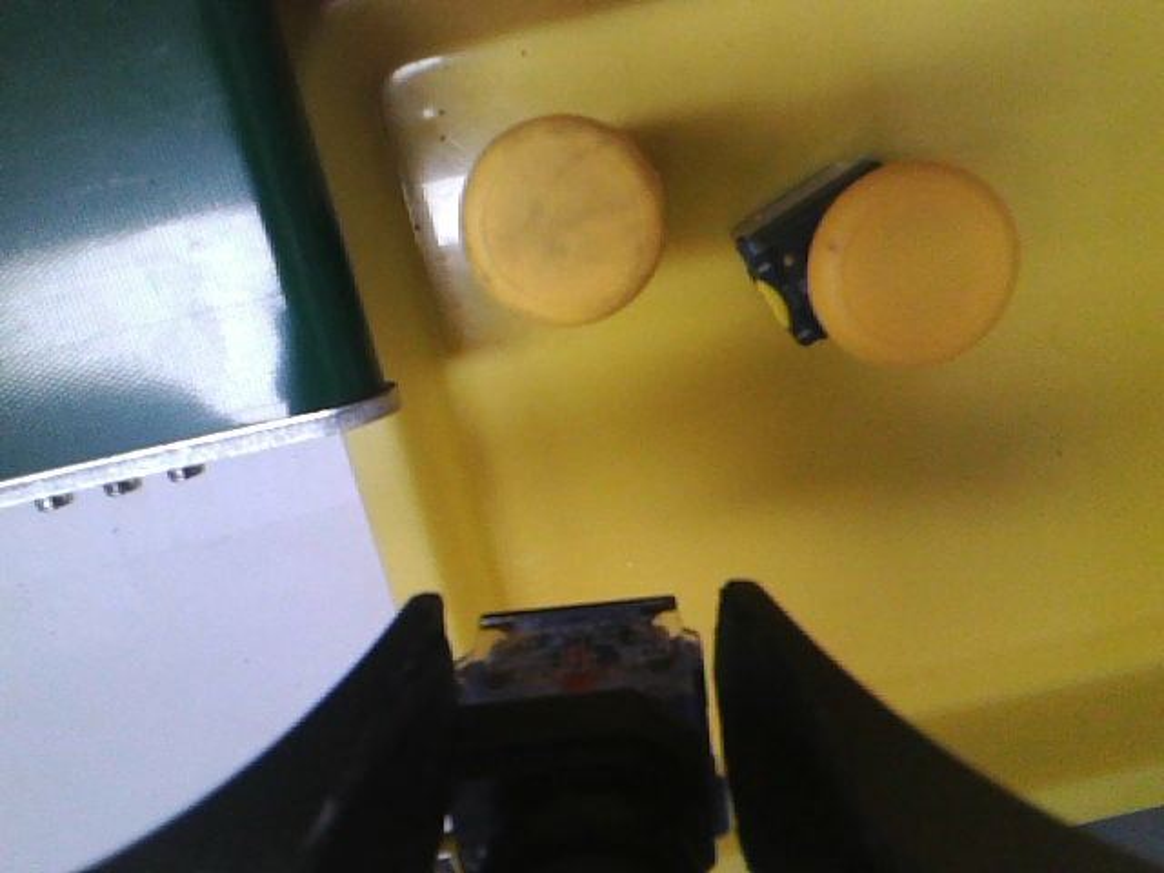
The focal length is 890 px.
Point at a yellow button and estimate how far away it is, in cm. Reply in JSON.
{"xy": [915, 250], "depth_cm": 16.7}
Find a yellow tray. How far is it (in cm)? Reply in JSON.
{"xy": [952, 519], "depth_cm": 26.2}
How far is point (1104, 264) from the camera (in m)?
0.245
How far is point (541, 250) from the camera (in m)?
0.165
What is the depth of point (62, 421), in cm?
17.7
